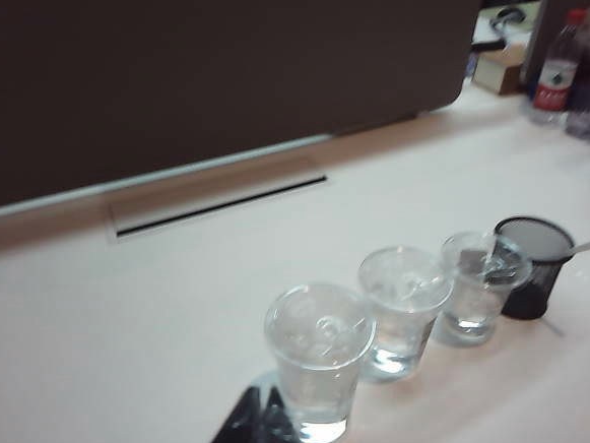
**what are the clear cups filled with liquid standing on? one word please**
table

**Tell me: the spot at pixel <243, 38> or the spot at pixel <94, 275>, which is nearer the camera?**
the spot at pixel <94, 275>

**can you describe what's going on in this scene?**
a row of three clear plastic cups holding clear liquid sits on a pale tabletop, with a black mesh holder at the end of the row. a big dark panel stretches across the top of the view, and there are bottles in the far right corner. a dark gripper tip pokes in from the bottom edge.

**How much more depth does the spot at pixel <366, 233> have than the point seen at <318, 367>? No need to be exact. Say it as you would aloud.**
thirty-seven centimetres

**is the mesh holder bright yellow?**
no, it's black

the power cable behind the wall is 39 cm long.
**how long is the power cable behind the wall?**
the power cable behind the wall is 39 cm long.

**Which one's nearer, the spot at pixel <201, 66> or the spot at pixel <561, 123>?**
the spot at pixel <201, 66>

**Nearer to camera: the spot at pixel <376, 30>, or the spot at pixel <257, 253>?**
the spot at pixel <257, 253>

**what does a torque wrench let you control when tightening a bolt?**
it lets you control how much twisting force goes into the bolt.

